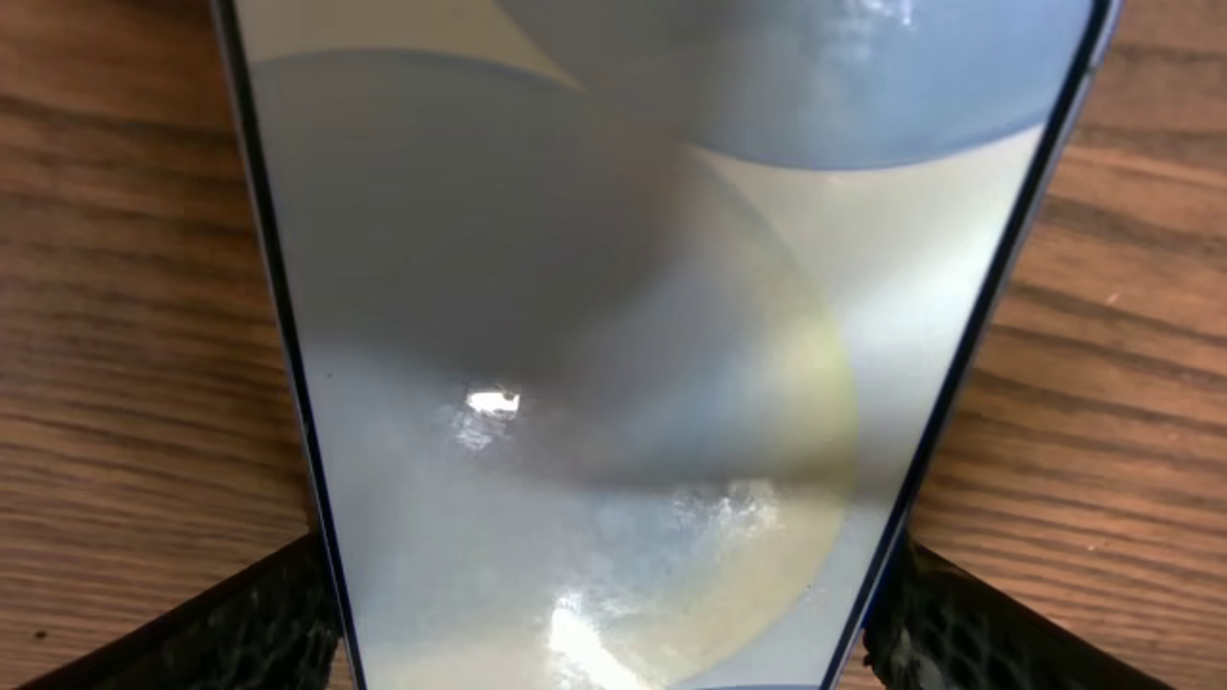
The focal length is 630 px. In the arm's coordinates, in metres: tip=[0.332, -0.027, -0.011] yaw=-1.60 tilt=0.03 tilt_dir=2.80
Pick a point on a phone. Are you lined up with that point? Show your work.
Phone: pixel (645, 217)
Spot straight below the gripper: (608, 566)
Gap right in the image ≈ 0.003 m
Gap up in the image ≈ 0.056 m
Image right, in the arm's axes = (cos(yaw), sin(yaw)) = (cos(-1.60), sin(-1.60)) = (-0.029, -1.000)
Image up, in the arm's axes = (-sin(yaw), cos(yaw)) = (1.000, -0.029)
Move = gap right × image right + gap up × image up = 0.003 × (-0.029, -1.000) + 0.056 × (1.000, -0.029) = (0.056, -0.005) m
New position = tip + move = (0.332, -0.027) + (0.056, -0.005) = (0.388, -0.032) m
Distance to move = √(0.056² + (-0.005)²) = 0.056 m
Lined up (within 0.02 m)? 0.056 ≥ 0.02, so no
